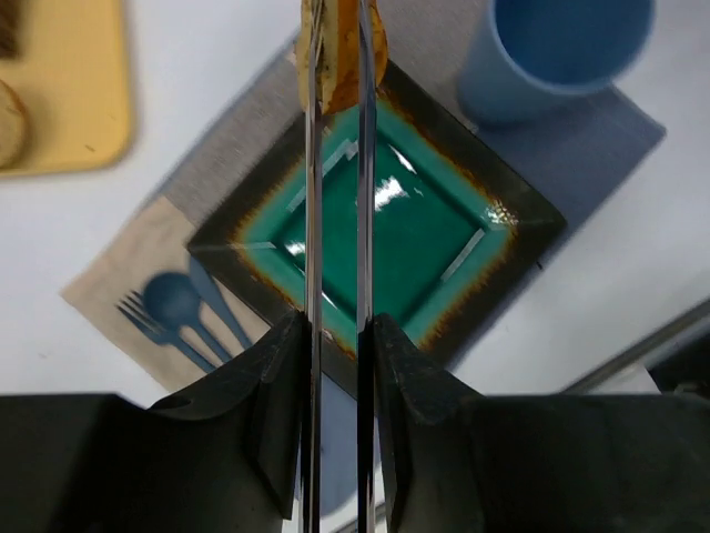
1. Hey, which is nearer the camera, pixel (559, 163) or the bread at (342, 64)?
The bread at (342, 64) is the nearer one.
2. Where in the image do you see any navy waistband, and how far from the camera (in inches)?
The camera can't see the navy waistband from here.
